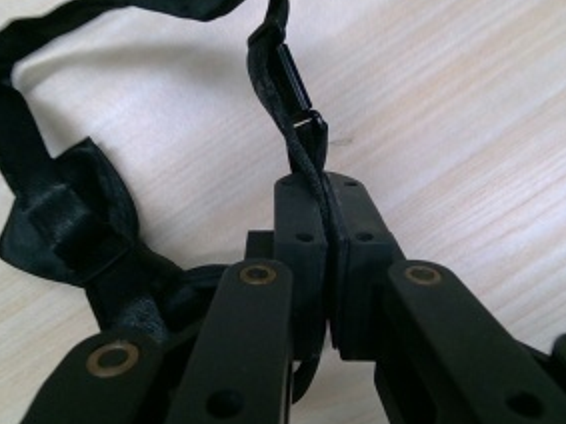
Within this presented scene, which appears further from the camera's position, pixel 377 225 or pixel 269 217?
pixel 269 217

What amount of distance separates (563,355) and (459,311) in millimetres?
15

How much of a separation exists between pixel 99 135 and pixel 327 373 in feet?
0.36

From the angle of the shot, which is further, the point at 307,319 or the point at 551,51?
the point at 551,51

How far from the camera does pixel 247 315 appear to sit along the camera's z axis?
0.221 ft

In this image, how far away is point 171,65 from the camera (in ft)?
0.48

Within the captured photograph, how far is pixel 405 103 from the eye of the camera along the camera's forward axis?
0.469 feet

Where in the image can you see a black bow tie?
(65, 237)

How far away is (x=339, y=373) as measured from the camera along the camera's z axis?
0.466ft

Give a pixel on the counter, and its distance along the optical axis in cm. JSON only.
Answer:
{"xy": [511, 121], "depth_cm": 14.1}

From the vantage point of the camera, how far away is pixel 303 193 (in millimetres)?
107

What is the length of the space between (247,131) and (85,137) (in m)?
0.06

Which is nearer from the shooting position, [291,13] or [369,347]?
[369,347]

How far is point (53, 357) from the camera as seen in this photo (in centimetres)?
14.7

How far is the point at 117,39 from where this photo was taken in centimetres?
14.8

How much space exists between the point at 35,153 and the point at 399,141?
114 millimetres

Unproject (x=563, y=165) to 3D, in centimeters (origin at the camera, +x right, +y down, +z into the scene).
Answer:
(9.1, -1.5, 14.0)

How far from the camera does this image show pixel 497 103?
0.14 metres

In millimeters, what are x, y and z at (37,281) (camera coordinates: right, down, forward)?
(-84, 24, 148)
